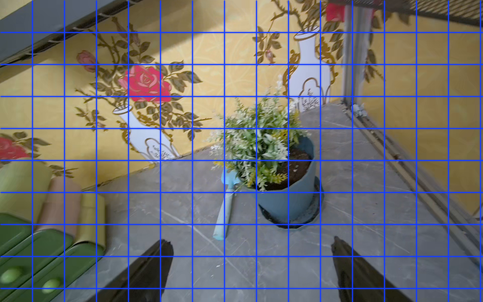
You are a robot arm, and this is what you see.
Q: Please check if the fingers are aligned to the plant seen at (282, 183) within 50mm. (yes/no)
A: no
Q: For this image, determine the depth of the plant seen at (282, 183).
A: That's 253mm.
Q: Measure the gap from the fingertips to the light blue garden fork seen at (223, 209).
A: 297mm away.
